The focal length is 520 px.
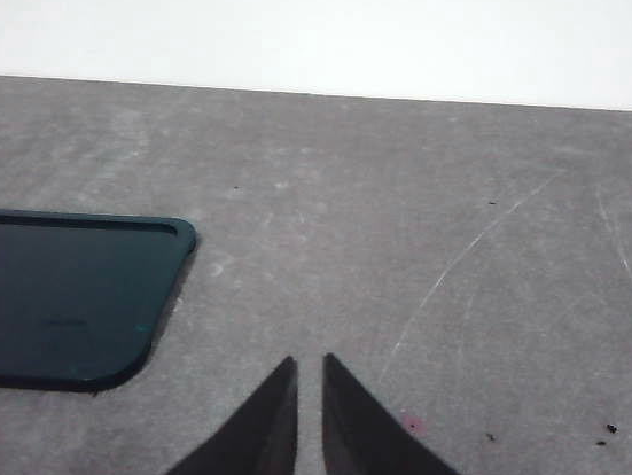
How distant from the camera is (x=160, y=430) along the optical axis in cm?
24.1

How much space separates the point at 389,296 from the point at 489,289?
69 millimetres

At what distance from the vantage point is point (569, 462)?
0.782 feet

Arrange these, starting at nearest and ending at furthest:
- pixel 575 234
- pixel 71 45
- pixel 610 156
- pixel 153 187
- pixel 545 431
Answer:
pixel 545 431
pixel 575 234
pixel 153 187
pixel 610 156
pixel 71 45

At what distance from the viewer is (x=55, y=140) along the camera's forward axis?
1.717 feet

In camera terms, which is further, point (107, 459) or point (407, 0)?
point (407, 0)

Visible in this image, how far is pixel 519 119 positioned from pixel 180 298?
1.638ft

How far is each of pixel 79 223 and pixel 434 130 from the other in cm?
39.8

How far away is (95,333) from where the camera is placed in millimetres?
288

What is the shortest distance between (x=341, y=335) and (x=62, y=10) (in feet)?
1.930

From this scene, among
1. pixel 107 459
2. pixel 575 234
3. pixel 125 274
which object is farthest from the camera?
pixel 575 234

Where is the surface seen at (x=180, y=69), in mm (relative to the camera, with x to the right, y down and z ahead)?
(-177, -220, 680)

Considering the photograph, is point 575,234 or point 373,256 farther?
point 575,234

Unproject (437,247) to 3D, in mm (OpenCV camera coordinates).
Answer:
(92, 7, 391)

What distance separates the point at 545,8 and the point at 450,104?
149mm

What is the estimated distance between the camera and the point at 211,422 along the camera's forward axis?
9.72 inches

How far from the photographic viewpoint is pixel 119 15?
0.649 metres

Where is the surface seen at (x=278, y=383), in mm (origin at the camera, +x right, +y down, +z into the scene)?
(-8, 30, 105)

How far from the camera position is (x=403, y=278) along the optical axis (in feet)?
1.162

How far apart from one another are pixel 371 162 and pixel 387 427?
17.57 inches

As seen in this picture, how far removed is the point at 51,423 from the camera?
0.241 metres

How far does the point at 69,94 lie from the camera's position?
646 mm

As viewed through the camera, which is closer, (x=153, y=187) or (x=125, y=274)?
(x=125, y=274)
